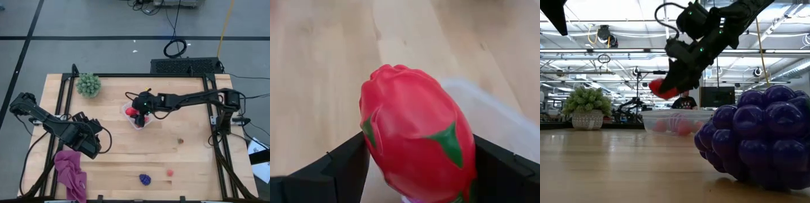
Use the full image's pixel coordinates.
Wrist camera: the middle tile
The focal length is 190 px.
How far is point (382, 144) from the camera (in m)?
0.074
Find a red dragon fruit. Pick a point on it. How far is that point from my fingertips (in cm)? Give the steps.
Where the fingertips would meet: at (413, 137), depth: about 10.9 cm
Red dragon fruit: at (415, 133), depth: about 7.0 cm
Forward = object depth - fingertip depth = 7.0 - 10.9 = -3.9 cm
Right of the fingertips: about -0.3 cm
Down from the fingertips: about -0.8 cm
Distance = sqrt(forward^2 + right^2 + down^2) = sqrt((-3.9)^2 + (-0.3)^2 + (-0.8)^2) = 4.0 cm
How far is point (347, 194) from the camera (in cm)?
6.9
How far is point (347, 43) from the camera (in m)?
0.274
